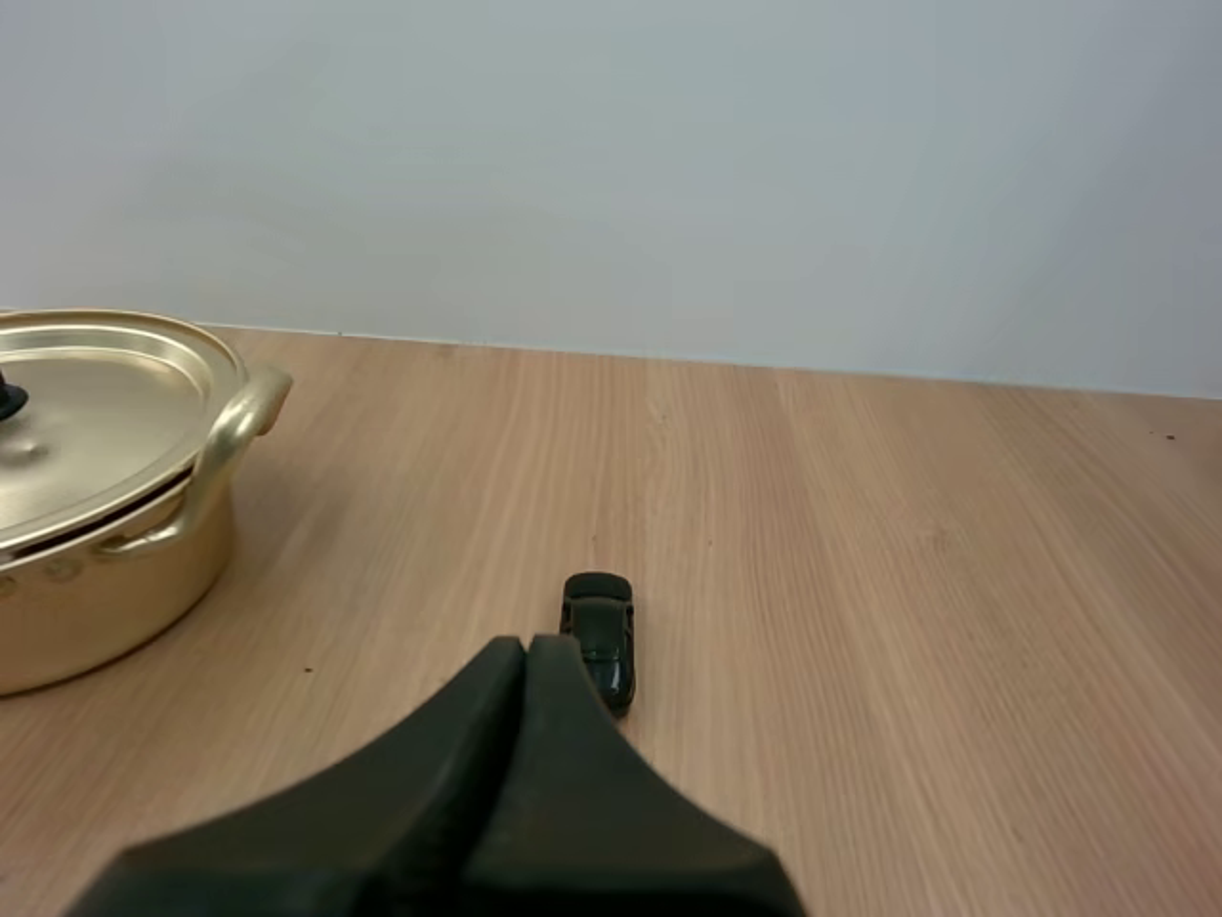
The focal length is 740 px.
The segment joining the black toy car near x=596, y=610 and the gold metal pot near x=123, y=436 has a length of 17.7 centimeters.
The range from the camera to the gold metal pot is 25.5 centimeters.
